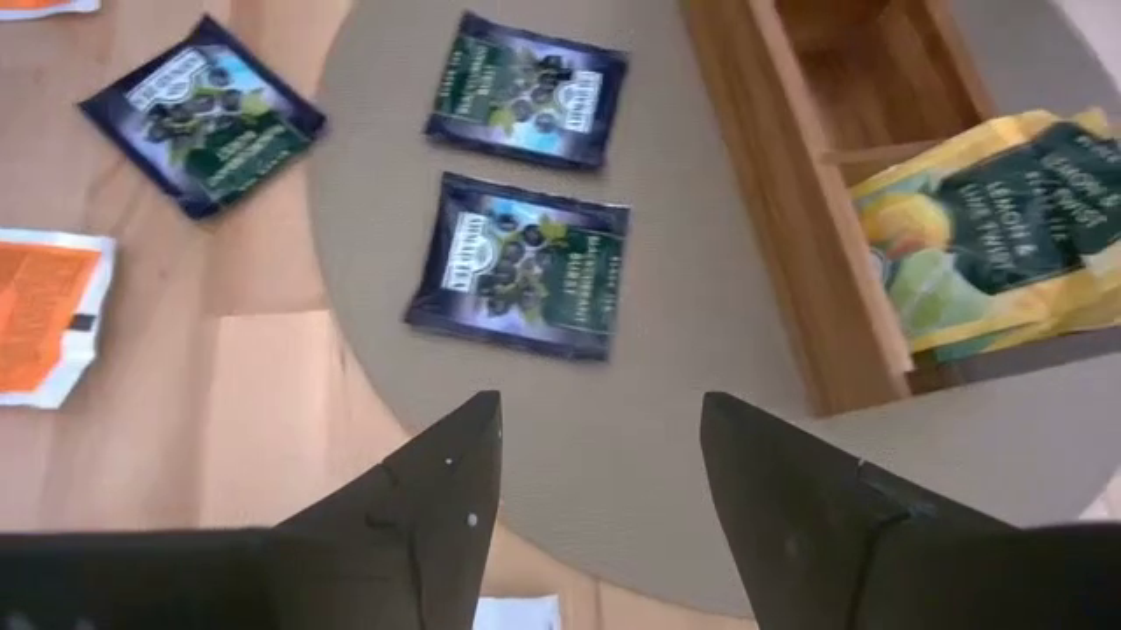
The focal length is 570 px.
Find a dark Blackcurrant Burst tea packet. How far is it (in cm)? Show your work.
Location: (522, 270)
Edges: (429, 250), (618, 287)
Apparent span = √((618 - 429)² + (287 - 250)²) = 193 px
Real span ≈ 7.4 cm
Depth = focal length · real span / apparent span = 570 · 7.4 / 193 = 21.9 cm
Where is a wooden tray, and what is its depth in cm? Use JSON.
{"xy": [843, 79], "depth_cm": 25.0}
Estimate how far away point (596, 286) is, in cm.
22.0
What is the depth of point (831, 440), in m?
0.214
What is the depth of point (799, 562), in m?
0.074
